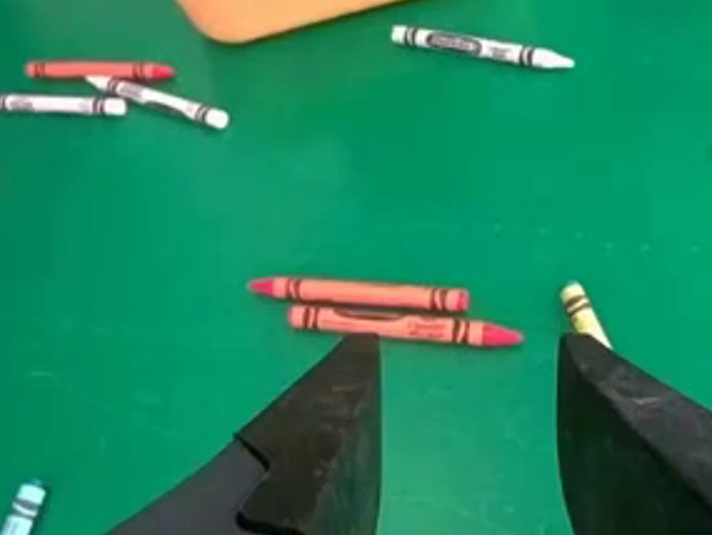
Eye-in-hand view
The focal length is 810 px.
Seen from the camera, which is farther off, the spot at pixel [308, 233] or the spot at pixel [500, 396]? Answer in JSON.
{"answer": "spot at pixel [308, 233]"}

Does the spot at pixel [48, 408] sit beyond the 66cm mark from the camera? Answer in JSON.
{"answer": false}

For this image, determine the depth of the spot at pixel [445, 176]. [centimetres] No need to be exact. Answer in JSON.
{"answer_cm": 36}

